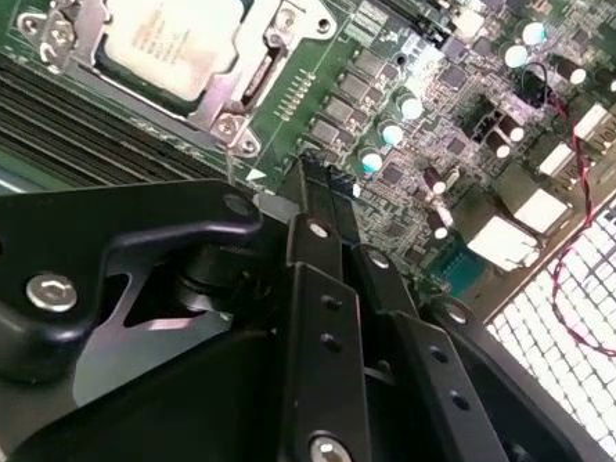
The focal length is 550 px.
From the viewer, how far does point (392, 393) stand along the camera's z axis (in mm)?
90

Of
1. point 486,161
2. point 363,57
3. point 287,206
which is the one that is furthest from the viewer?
point 486,161

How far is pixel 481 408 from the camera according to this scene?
85 mm

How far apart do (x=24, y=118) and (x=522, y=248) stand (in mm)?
205

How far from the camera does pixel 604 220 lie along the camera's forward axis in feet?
0.662

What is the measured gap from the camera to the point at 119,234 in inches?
3.38

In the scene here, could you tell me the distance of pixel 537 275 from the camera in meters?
0.218

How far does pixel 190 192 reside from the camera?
0.106m

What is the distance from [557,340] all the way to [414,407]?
5.17 inches

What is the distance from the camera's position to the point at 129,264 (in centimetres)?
9.0

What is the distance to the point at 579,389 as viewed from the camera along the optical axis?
0.177 m

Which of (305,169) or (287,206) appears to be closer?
(287,206)

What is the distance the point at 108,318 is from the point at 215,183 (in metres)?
0.037

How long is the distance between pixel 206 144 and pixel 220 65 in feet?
0.115

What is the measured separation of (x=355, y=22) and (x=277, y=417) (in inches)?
6.63

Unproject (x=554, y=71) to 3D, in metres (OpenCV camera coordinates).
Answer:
(0.093, -0.061, 0.213)

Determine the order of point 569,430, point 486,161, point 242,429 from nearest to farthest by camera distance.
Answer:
point 242,429 → point 569,430 → point 486,161

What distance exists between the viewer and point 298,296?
0.295ft

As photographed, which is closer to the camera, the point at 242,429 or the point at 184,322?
the point at 242,429

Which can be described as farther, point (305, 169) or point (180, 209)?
point (305, 169)

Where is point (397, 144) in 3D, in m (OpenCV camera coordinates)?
(0.036, -0.035, 0.227)

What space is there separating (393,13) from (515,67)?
0.053 m

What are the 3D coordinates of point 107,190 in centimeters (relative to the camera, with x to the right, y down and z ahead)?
(-3.5, -0.7, 9.4)
